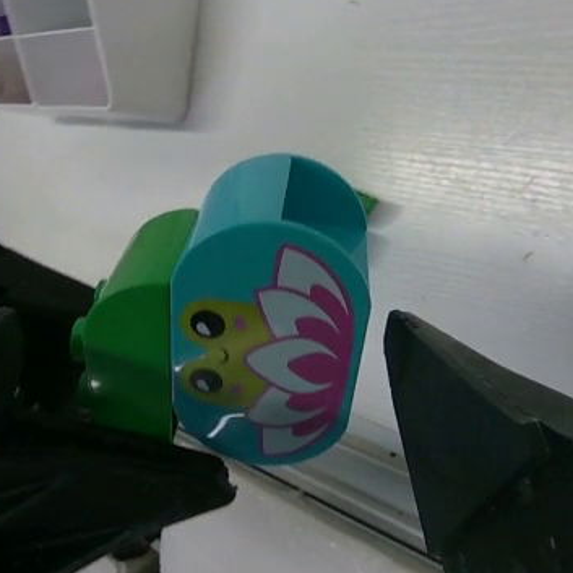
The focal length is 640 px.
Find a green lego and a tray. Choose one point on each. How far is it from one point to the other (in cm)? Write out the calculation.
Green lego: at (135, 315), depth ≈ 12.9 cm
Tray: at (65, 8), depth ≈ 47.5 cm
Gap across the image ≈ 21.7 cm
Depth gap = 47.5 - 12.9 = 34.6 cm
Total distance = sqrt(gap across the image^2 + depth gap^2) = sqrt(21.7^2 + 34.6^2) = 40.8 cm
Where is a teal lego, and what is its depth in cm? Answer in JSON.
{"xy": [276, 330], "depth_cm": 12.4}
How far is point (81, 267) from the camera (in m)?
0.558
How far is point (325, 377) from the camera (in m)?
0.128
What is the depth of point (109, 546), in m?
0.156
